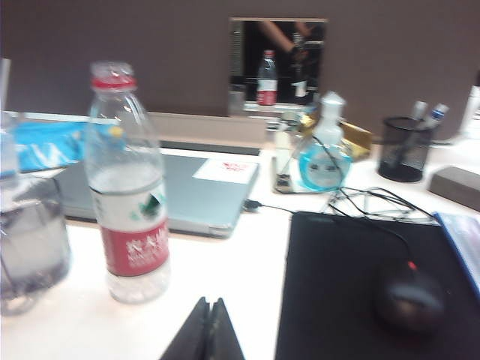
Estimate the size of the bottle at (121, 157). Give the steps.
True size: about 22.2 cm
Edge pixels: (106, 62), (146, 300)
Size in pixels = sqrt((146 - 106)^2 + (300 - 62)^2) = 241 px
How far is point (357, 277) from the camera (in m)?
0.373
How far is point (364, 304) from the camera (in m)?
0.336
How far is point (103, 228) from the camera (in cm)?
30.3
